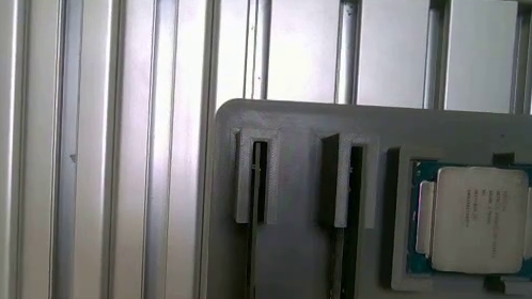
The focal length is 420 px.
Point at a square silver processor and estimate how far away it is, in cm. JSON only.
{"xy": [473, 217], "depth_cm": 16.6}
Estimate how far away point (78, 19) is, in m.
0.182
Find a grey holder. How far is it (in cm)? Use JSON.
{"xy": [302, 152], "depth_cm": 17.6}
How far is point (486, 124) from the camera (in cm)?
17.8
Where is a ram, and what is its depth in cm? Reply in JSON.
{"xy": [254, 257], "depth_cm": 17.2}
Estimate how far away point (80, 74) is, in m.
0.180
